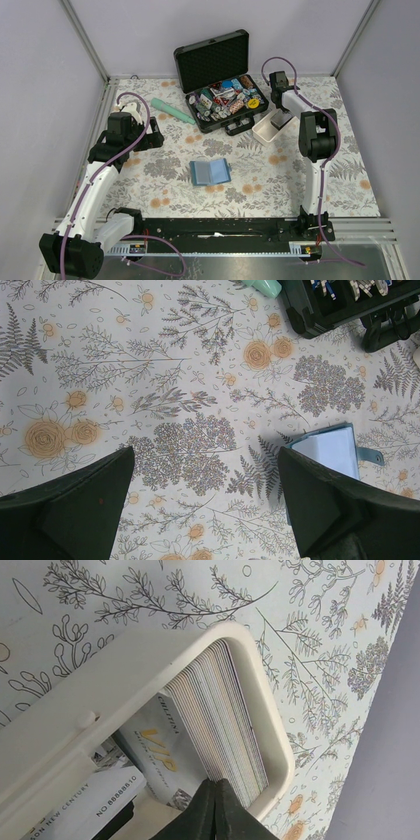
Give me the fingertip distance to the white tray at 114,682.

About 0.061 meters

By how much should the gripper move forward to bring its tips level with the credit cards at 226,718?

About 0.010 meters

Lateral offset, tool tip to the credit cards at 226,718?

Right by 0.005 meters

